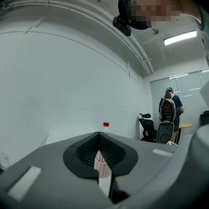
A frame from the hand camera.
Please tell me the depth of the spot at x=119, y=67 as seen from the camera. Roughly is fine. 128 cm
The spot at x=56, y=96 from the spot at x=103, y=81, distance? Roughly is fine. 70 cm
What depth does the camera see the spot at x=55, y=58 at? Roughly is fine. 49 cm
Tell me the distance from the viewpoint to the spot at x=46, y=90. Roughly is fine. 45 cm
